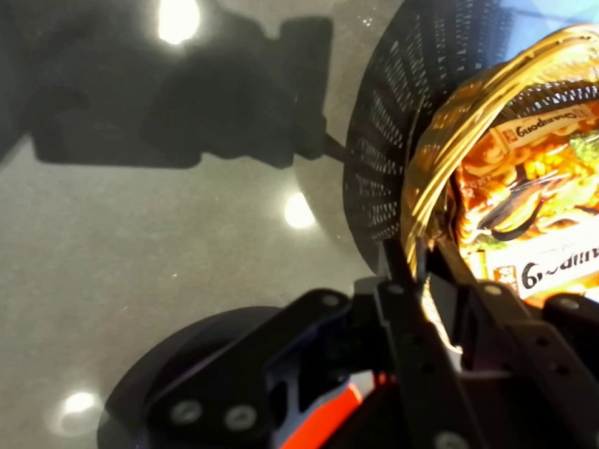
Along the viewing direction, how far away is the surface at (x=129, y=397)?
About 0.266 m from the camera.
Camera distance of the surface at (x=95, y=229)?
About 0.210 m from the camera.
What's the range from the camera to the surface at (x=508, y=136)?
About 0.202 m.
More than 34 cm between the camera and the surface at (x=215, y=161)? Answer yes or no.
No
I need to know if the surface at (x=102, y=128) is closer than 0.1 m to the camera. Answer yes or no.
No
